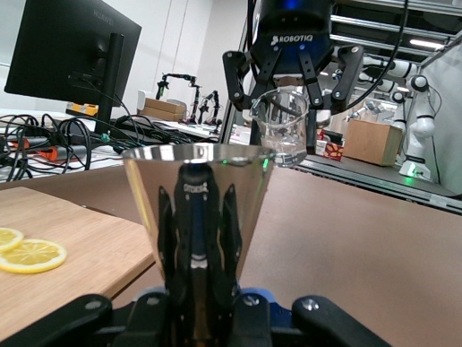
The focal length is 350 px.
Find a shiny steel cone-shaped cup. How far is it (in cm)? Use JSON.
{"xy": [199, 192], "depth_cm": 8.5}
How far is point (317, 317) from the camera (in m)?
0.106
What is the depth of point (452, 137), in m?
2.311
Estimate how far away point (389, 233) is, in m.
0.767
